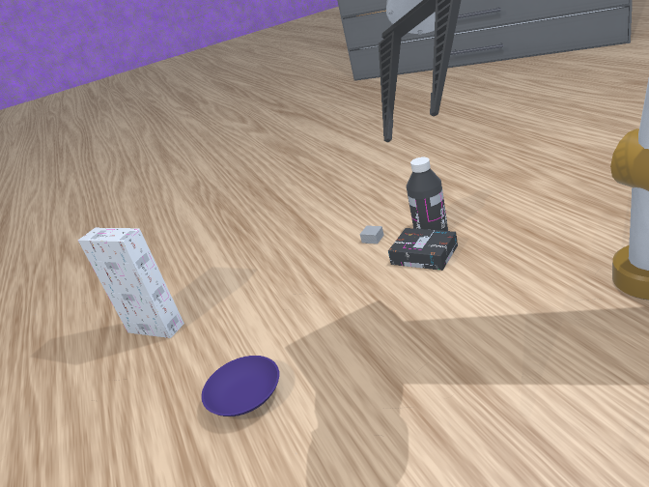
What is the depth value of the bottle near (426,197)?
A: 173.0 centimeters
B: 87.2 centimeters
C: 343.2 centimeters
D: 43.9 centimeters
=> B
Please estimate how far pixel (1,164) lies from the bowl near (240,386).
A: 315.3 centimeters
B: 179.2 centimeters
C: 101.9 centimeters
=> B
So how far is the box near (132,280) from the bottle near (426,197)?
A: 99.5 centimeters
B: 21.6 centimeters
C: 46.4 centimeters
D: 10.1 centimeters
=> C
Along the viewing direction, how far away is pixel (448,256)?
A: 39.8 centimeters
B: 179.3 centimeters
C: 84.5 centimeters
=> C
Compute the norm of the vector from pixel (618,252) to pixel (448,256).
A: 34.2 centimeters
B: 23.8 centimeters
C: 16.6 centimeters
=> B
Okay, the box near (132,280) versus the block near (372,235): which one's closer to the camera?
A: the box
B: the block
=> A
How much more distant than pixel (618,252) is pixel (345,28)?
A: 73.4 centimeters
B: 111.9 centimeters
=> B
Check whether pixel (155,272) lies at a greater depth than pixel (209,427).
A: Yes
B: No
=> A
